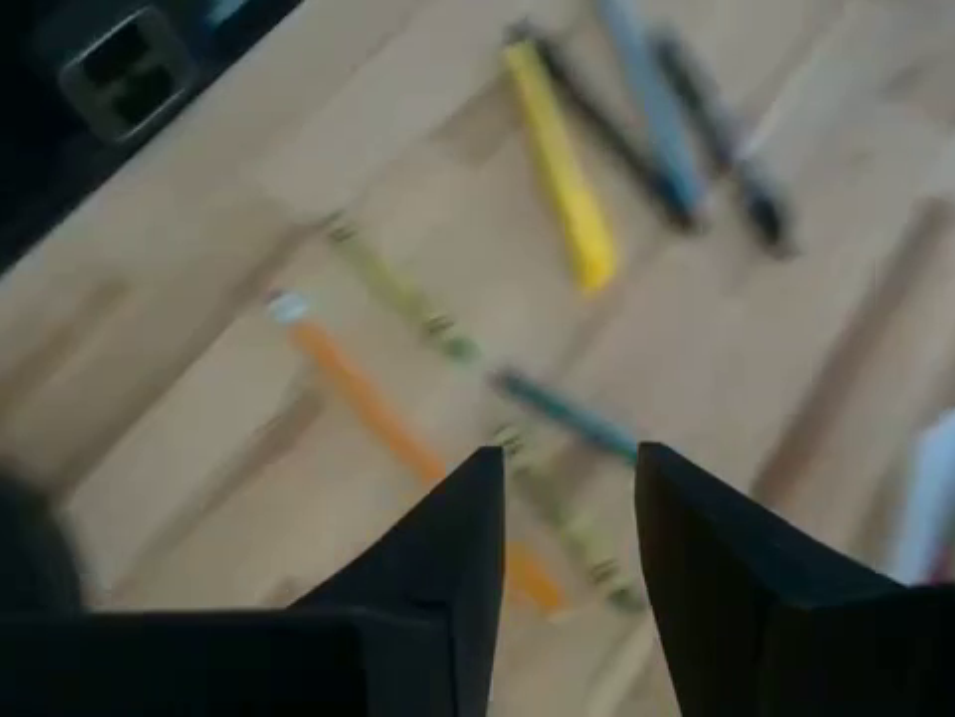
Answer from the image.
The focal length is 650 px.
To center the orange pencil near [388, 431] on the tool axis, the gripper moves 6 cm to the left and 6 cm down.
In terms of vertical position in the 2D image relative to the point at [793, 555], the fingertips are further up.
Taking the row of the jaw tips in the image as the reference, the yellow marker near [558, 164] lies above it.
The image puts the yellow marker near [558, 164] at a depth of 29 cm.
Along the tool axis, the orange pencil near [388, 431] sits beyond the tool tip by 14 cm.
